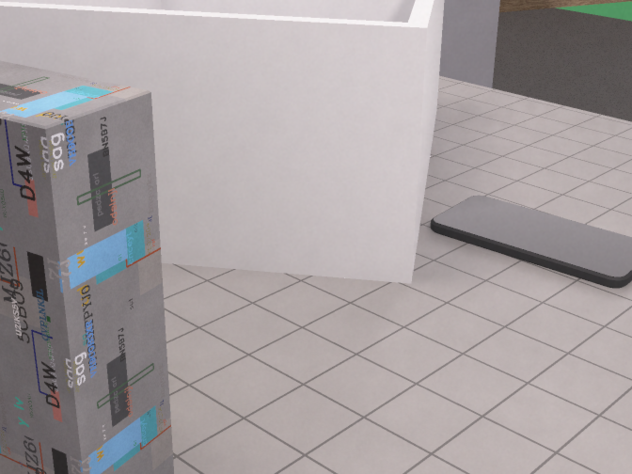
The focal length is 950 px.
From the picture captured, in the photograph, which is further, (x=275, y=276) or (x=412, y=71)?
(x=275, y=276)

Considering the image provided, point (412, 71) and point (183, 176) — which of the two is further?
point (183, 176)

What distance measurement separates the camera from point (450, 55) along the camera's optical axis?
8.272 feet

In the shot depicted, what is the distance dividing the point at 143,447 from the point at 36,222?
123 millimetres

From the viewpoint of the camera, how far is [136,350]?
396 millimetres

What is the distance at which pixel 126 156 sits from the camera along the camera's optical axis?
36.3cm

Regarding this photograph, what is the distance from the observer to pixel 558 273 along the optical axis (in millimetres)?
648

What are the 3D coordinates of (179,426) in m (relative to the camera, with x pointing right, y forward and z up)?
(-0.069, 0.484, -0.096)

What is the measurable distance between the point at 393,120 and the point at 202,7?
1.475 feet

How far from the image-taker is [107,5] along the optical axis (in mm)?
834

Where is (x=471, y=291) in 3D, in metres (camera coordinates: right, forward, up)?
(0.102, 0.623, -0.036)

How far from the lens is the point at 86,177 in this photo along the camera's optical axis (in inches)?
13.65

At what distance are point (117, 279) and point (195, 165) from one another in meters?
0.254

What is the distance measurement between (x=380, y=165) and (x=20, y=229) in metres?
0.294

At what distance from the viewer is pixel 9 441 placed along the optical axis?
40.4 centimetres

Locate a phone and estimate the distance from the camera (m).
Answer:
(546, 240), 0.678 m

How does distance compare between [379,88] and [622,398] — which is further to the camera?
[379,88]

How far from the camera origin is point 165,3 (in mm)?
978
